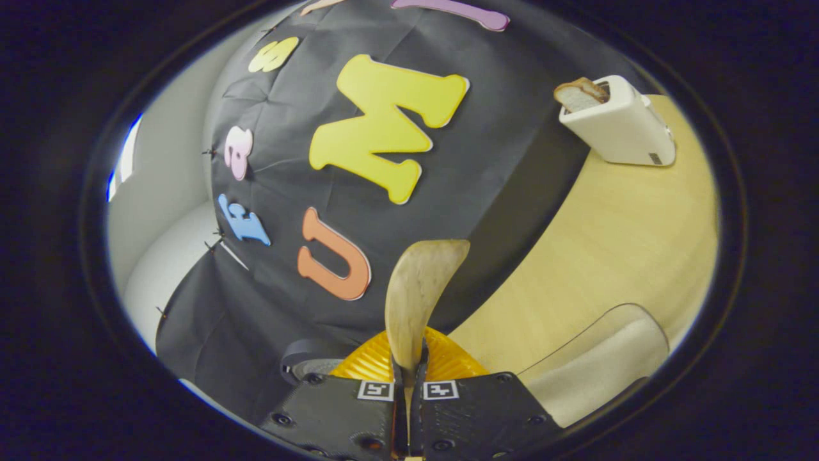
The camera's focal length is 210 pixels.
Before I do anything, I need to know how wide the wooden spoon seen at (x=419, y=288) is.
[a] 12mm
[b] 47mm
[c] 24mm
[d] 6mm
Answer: c
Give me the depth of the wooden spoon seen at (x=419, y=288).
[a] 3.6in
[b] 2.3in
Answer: a
